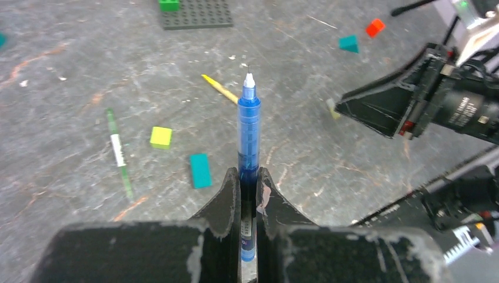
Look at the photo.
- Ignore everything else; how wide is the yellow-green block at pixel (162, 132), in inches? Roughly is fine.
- 1in
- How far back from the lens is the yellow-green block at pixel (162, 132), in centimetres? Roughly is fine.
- 36cm
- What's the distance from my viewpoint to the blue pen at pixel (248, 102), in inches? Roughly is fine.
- 4in
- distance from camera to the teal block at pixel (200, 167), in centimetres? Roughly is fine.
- 38cm
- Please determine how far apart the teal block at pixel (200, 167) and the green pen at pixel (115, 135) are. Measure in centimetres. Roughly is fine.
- 13cm
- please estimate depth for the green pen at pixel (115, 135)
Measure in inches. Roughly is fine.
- 14in
